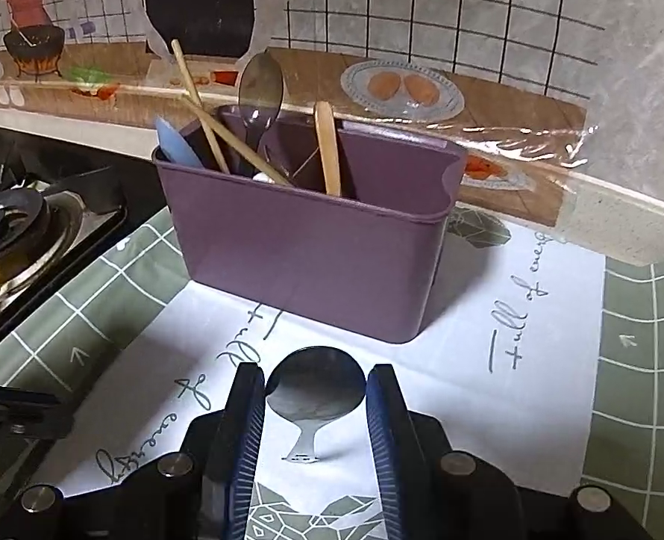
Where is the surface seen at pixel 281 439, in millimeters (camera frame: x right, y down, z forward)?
(-28, 96, 247)

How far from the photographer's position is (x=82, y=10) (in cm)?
48.7

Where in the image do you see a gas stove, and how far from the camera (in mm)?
(3, 231), 344 mm

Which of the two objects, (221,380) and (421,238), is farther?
(221,380)

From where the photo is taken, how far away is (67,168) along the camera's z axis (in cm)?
47.5

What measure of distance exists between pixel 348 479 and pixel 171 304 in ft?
0.590

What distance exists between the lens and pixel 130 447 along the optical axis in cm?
23.7

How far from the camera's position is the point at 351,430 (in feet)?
0.824

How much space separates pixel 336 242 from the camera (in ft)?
0.840

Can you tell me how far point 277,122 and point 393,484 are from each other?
279 mm

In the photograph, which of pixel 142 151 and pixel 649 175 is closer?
pixel 649 175

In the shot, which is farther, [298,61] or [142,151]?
[142,151]

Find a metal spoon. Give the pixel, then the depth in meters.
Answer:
(315, 390), 0.151 meters

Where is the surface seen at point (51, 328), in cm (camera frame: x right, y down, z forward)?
(-20.0, 4.3, 28.4)

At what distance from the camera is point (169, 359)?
286mm

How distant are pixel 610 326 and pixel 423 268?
0.574 feet

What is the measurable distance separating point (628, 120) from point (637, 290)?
141mm

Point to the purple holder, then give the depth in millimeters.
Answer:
(309, 246), 266 millimeters

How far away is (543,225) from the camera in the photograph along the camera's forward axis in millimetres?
386

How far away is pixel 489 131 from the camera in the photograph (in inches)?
14.73
